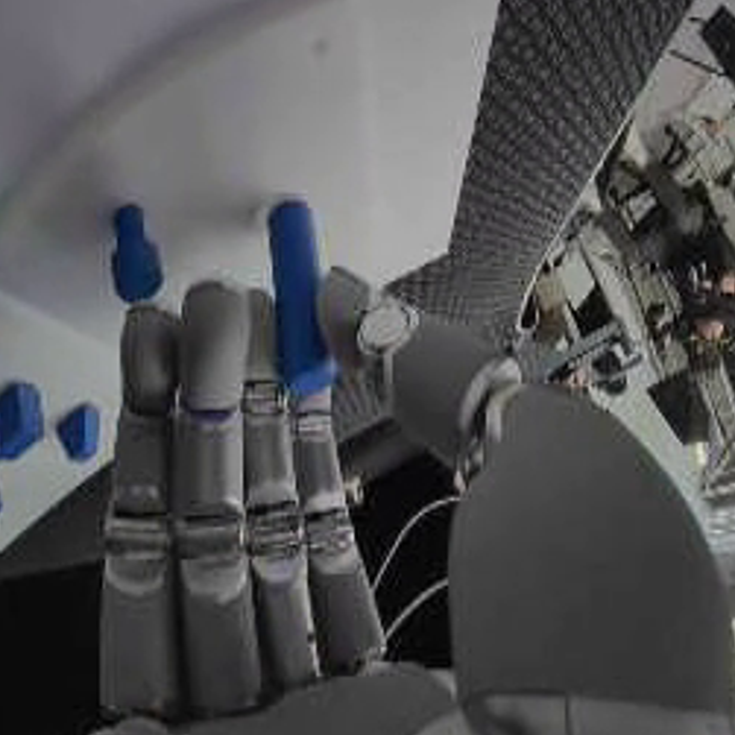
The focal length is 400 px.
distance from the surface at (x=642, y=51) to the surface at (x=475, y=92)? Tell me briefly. 9.9 cm or so.
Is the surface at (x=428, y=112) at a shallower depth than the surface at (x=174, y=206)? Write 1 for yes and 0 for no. 0
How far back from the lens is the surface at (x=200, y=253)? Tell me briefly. The surface at (x=200, y=253) sits about 12.7 cm away.
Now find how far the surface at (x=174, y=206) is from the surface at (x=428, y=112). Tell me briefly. They're about 8.8 cm apart.
